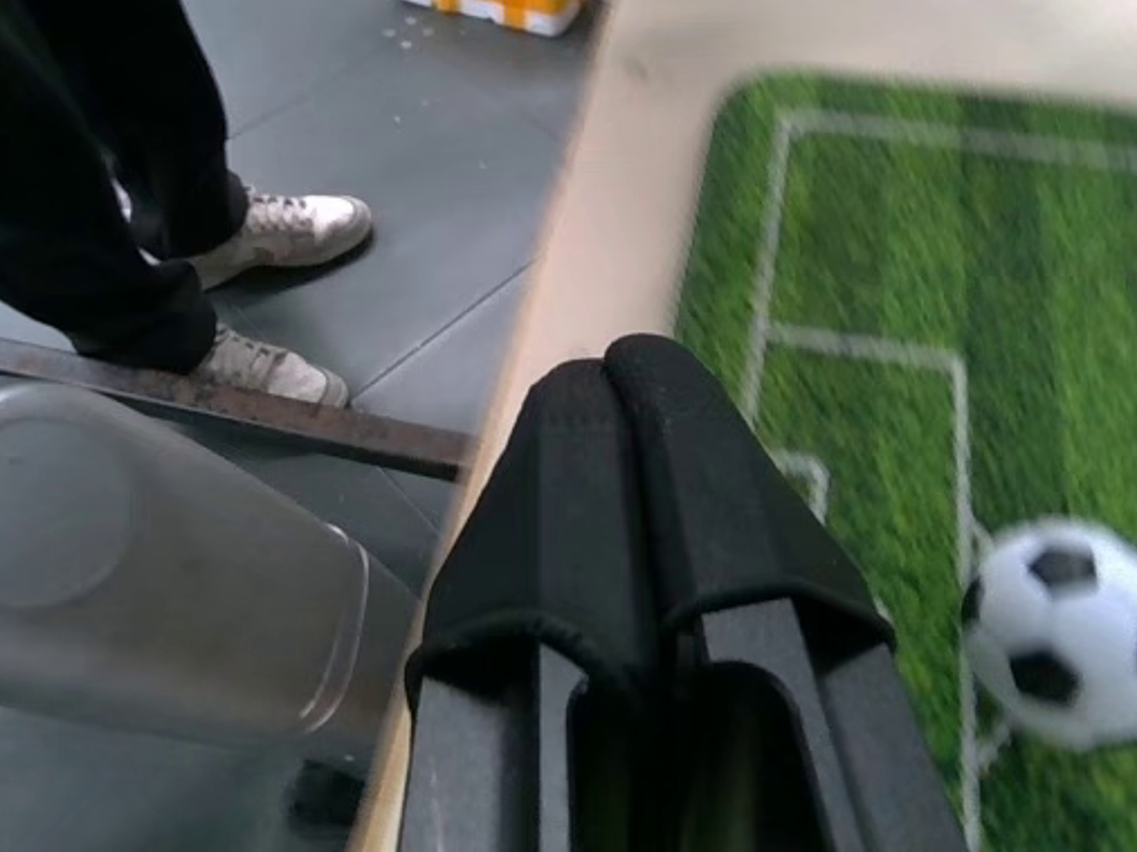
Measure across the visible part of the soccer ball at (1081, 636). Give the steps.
True span ~ 2.5 cm
Edges: (1033, 734), (1127, 545)
Apparent span = sqrt((1127 - 1033)**2 + (734 - 545)**2) = 211 px
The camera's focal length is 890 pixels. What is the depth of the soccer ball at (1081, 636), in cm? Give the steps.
Depth = focal length * true span / apparent span = 890 * 2.5 / 211 = 10.5 cm
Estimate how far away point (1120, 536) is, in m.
0.122
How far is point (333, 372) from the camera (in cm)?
85.5
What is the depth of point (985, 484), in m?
0.127
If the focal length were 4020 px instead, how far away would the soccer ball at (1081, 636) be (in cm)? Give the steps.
Depth = focal length * true span / apparent span = 4020 * 2.5 / 211 = 47.6 cm
